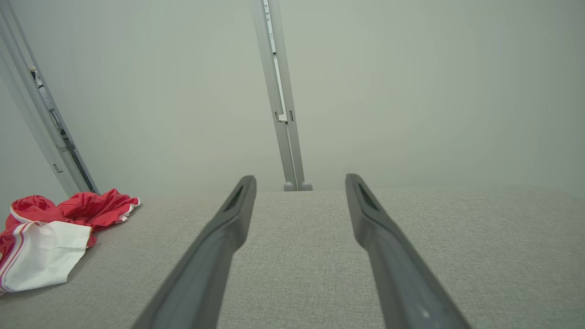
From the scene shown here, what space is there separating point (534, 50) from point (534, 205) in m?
0.459

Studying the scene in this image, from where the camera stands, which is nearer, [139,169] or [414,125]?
[414,125]

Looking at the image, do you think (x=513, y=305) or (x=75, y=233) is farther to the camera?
(x=75, y=233)

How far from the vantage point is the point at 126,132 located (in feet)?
3.044

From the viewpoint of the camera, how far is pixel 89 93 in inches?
35.15

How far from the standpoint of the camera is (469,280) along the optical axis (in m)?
0.243

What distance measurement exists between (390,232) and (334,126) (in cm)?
67.5

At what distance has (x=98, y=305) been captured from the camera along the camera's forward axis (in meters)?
0.289

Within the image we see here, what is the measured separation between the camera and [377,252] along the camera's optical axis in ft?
0.249

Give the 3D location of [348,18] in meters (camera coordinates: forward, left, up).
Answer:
(0.610, -0.152, 0.396)

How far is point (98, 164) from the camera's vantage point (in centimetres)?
103.3

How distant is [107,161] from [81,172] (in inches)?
7.71

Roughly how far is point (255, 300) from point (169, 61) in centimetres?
81.7

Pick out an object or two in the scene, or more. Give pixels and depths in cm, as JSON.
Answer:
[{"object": "garment", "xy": [46, 238], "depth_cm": 37.2}]

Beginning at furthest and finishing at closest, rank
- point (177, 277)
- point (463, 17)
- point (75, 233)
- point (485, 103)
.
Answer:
point (485, 103)
point (463, 17)
point (75, 233)
point (177, 277)

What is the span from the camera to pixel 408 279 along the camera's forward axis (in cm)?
6.3

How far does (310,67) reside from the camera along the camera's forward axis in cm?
67.9

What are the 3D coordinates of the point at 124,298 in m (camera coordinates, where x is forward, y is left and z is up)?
(0.292, 0.226, -0.181)
